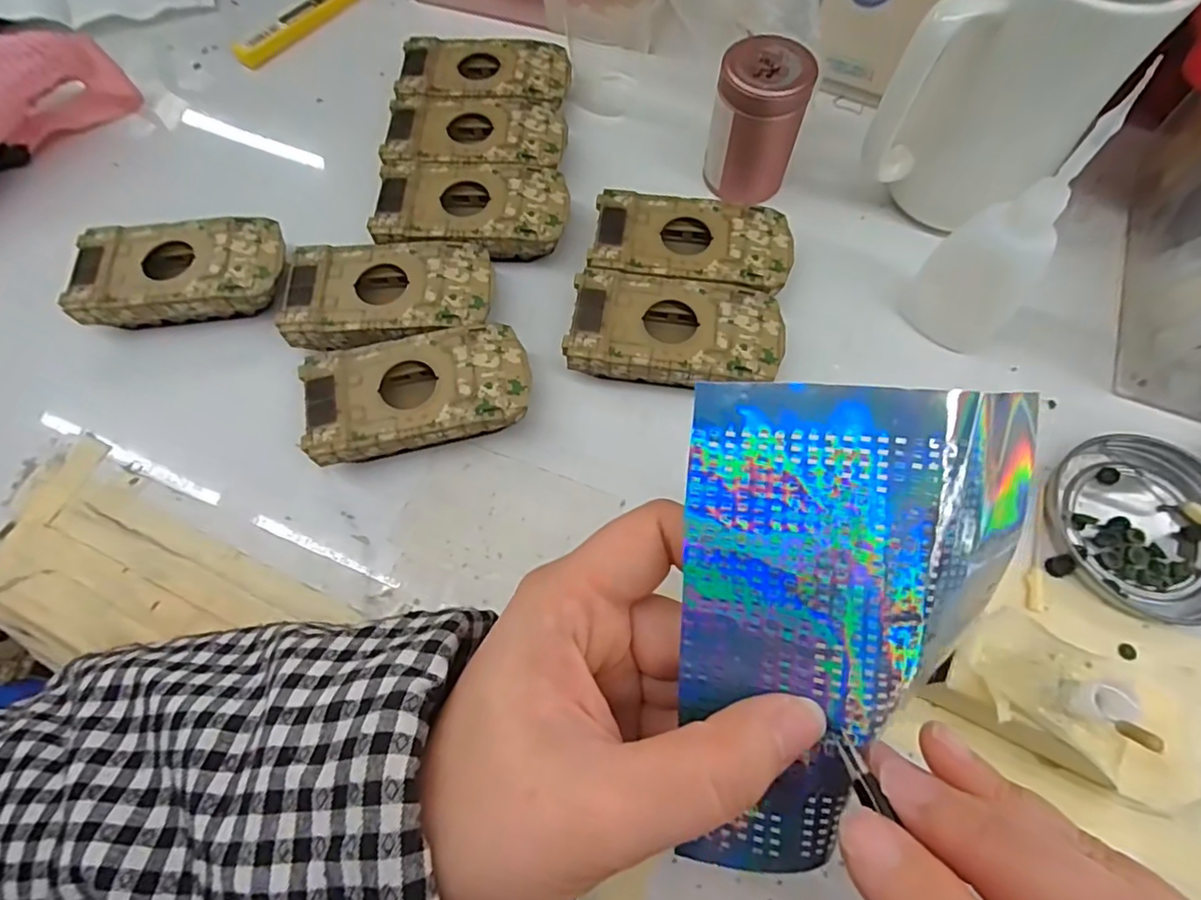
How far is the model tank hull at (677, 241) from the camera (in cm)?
29.7
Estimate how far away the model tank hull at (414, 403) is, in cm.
26.5
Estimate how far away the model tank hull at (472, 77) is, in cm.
34.6
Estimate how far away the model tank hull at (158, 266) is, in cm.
29.3
